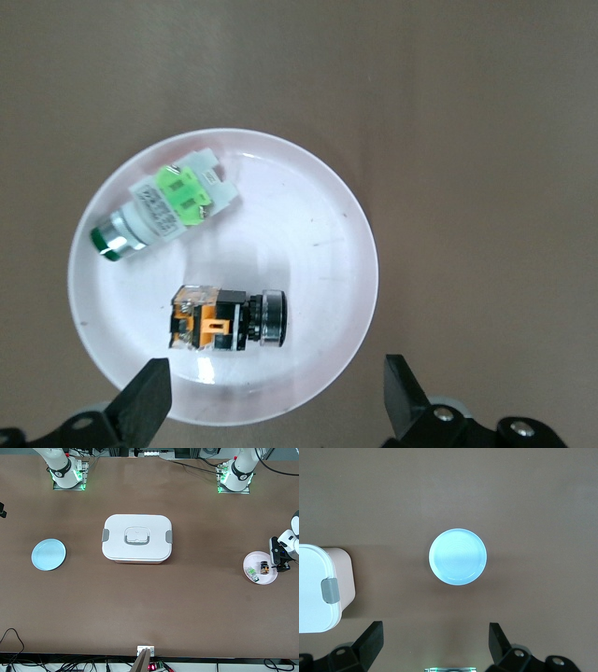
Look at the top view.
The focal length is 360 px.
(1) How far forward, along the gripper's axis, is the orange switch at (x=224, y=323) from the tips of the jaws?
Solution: about 1.6 inches
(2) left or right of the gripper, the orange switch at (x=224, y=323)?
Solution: left
